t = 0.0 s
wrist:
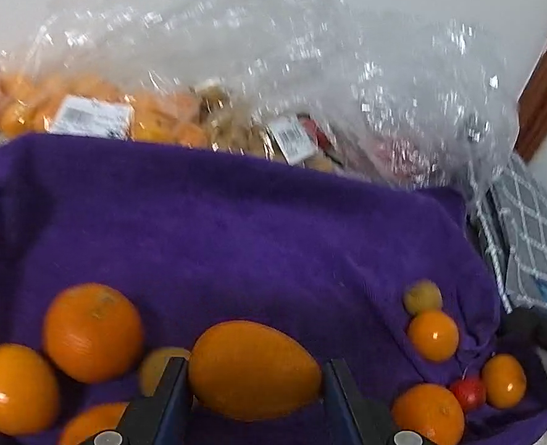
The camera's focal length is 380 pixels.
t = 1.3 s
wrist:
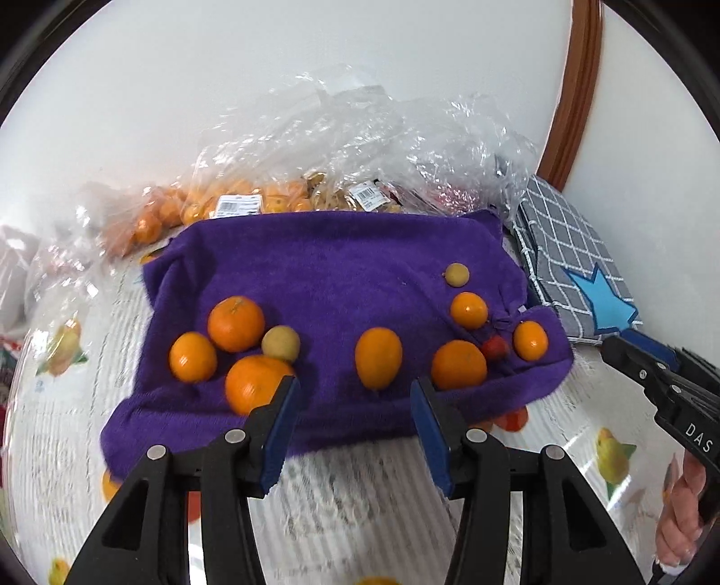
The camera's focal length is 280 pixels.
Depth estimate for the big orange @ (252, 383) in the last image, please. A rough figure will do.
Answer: 0.14 m
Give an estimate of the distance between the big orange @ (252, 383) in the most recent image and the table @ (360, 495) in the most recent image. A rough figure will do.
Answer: 0.09 m
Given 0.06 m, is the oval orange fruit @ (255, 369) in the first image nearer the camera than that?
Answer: no
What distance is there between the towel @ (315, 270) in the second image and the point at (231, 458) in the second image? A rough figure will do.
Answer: 0.21 m
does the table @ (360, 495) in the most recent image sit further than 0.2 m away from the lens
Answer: no
